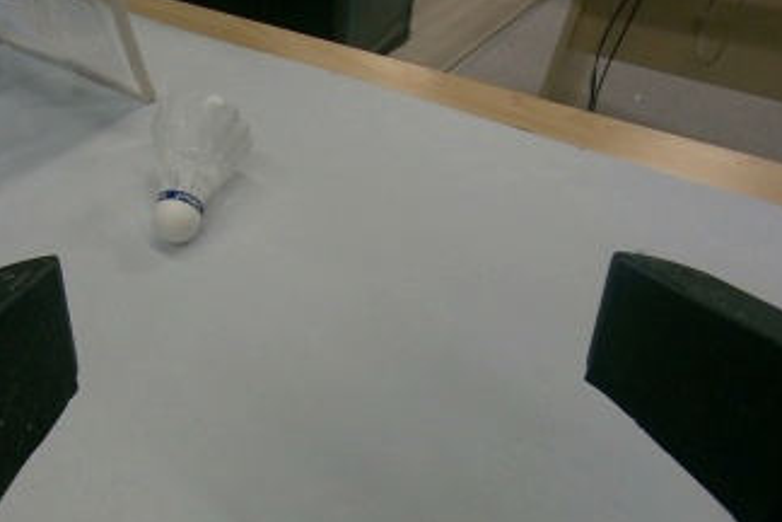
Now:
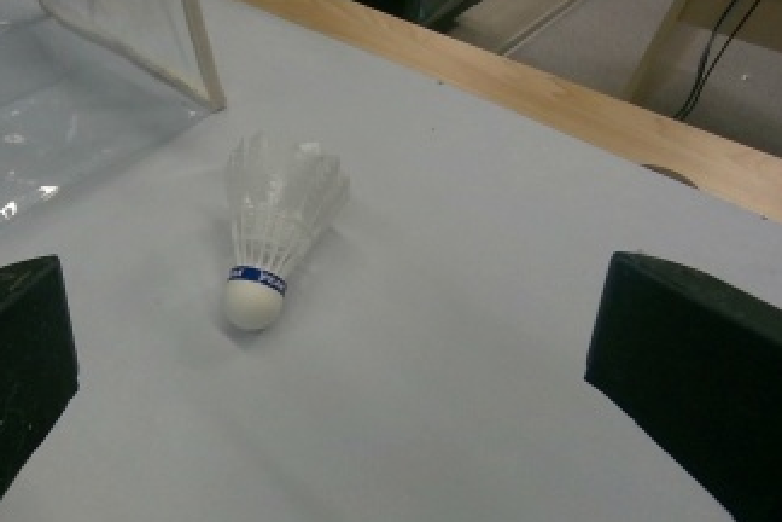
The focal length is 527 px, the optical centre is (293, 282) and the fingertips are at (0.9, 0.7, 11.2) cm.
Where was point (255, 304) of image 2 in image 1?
[177, 218]
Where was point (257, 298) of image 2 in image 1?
[179, 213]
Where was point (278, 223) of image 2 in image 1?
[192, 156]
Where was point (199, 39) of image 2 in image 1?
[130, 48]
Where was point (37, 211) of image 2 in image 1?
out of view
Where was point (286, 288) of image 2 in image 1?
[203, 209]
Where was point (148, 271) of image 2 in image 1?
[92, 214]
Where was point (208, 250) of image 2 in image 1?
[143, 196]
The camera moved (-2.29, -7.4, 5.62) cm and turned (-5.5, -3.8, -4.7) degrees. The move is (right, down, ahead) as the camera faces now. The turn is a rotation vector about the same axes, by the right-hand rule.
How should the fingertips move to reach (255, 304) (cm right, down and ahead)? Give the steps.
Match in image 1: (177, 218)
Lens distortion: small
Without the rotation = (177, 218) rotated by (5.5, 3.8, 4.7) degrees = (219, 159)
Parallax in y = 159 - 304 = -145 px
Pixels from centre = 159 - 282 = -123 px
Depth = (focal length * move down - pixels from centre * move ahead) / parallax = (527 * (-7.4) - (-123) * 5.62) / (-145) = (-3899.8 - (-691.26)) / (-145) = -3208.54 / (-145) = 22.1 cm
Right of the camera = (x - centre x) * depth / focal length = (255 - 293) * 22.1 / 527 = -1.6 cm
Down from the camera = (y - centre y) * depth / focal length = (304 - 282) * 22.1 / 527 = 0.9 cm
Offset = (right, down, depth) - fingertips = (-1.6, 0.9, 22.1) - (0.9, 0.7, 11.2) = (-2.5, 0.2, 10.9) cm
Is that point where the fingertips would close? no
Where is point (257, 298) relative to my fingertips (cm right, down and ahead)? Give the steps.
Match in image 1: (179, 213)
Lens distortion: small
Without the rotation = (179, 213) rotated by (5.5, 3.8, 4.7) degrees = (222, 154)
Parallax in y = 154 - 298 = -144 px
Pixels from centre = 154 - 282 = -128 px
Depth = (focal length * move down - pixels from centre * move ahead) / parallax = (527 * (-7.4) - (-128) * 5.62) / (-144) = (-3899.8 - (-719.36)) / (-144) = -3180.44 / (-144) = 22.1 cm
Right of the camera = (x - centre x) * depth / focal length = (257 - 293) * 22.1 / 527 = -1.5 cm
Down from the camera = (y - centre y) * depth / focal length = (298 - 282) * 22.1 / 527 = 0.7 cm
Offset = (right, down, depth) - fingertips = (-1.5, 0.7, 22.1) - (0.9, 0.7, 11.2) = (-2.4, 0.0, 10.9) cm
Is that point where the fingertips would close? no
